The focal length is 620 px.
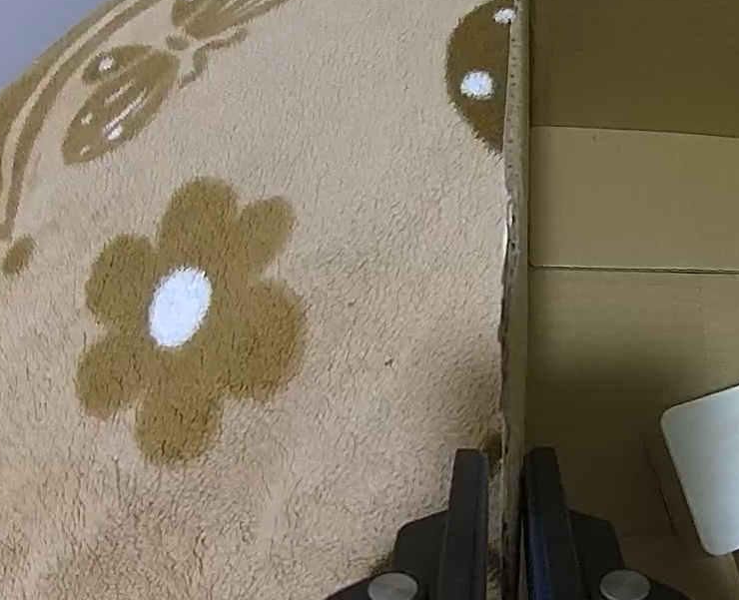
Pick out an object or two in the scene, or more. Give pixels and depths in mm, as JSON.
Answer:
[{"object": "cardboard box", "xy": [712, 298], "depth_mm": 203}]

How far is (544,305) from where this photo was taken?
0.712 ft

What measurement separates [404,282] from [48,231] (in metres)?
0.203

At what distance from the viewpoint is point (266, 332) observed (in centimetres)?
24.0

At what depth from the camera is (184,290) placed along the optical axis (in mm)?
259

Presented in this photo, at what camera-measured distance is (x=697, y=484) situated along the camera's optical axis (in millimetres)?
157

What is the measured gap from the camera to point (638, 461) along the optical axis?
0.186 metres

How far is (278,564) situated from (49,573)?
10.8 cm

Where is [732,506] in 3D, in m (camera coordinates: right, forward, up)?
(0.104, 0.152, -0.062)

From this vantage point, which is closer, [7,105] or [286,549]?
[286,549]

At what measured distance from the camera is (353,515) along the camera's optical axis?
0.201 meters

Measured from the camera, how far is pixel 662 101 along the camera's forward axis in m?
0.220

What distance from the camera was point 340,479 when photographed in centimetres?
20.7

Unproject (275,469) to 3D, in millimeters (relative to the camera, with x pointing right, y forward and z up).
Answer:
(-35, 214, -60)

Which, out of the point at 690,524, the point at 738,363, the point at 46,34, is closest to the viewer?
the point at 690,524

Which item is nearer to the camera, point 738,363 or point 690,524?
point 690,524

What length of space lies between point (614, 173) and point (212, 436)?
0.622 ft

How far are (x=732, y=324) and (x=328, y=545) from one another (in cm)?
16.5
